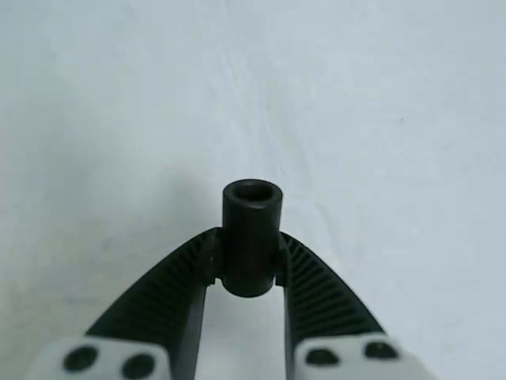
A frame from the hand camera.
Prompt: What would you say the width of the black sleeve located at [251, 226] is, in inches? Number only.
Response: 0.8

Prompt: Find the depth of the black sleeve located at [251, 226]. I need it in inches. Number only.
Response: 4.7

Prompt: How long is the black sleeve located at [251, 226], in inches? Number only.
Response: 1.7

